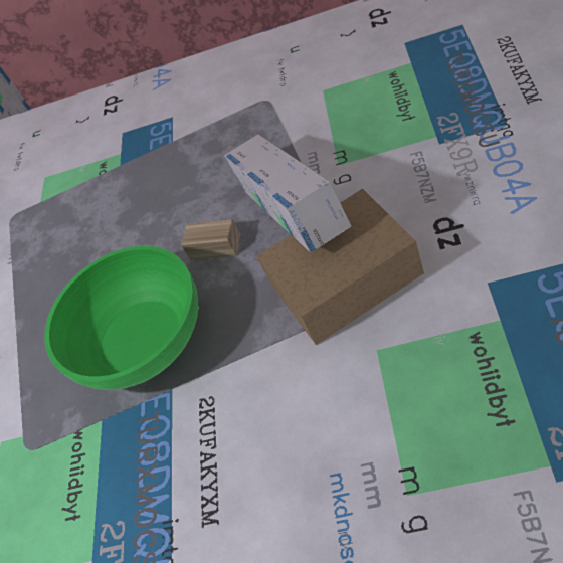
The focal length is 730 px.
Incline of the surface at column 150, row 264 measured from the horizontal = 69 deg
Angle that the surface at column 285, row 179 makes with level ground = 19 deg
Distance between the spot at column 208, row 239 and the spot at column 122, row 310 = 10.6 cm
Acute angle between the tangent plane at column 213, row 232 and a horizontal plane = 0 deg
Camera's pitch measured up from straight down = 41 deg
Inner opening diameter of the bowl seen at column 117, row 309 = 13.1 cm
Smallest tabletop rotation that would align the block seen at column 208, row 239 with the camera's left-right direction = 8 deg
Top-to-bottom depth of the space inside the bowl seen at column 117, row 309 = 4.3 cm
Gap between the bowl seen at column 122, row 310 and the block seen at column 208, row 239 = 2.7 cm
